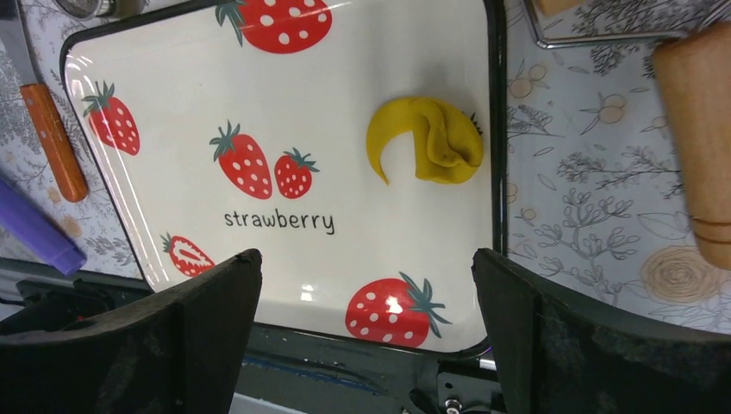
camera depth of point <616, 260>	22.0 centimetres
distance from camera to point <694, 50>	14.7 centimetres
farther target (point <95, 274>, point <390, 159>)	point <95, 274>
more distant of point <52, 79> / point <589, 241>	point <52, 79>
point <51, 290> observed depth	49.9 centimetres
point <694, 50>–point <95, 274> distance	57.9 centimetres
